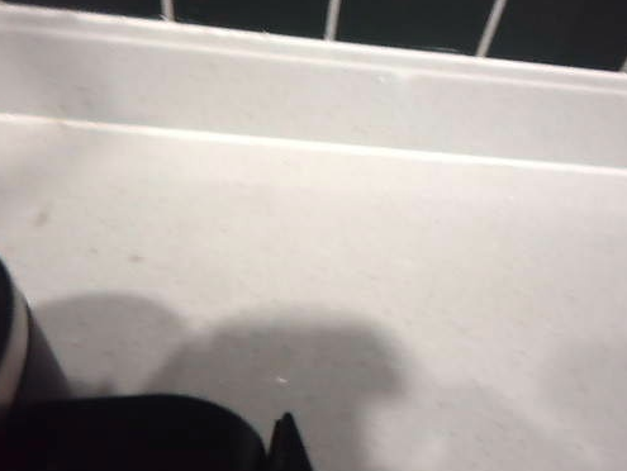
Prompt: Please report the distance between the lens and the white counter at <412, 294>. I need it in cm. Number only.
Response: 25.9

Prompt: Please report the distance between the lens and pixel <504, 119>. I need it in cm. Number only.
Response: 30.3

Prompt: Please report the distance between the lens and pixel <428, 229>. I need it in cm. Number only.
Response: 28.6

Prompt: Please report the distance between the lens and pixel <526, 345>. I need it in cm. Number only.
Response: 24.8

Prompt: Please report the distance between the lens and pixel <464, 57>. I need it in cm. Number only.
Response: 28.8

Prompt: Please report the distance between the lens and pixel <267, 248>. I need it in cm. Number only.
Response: 26.5

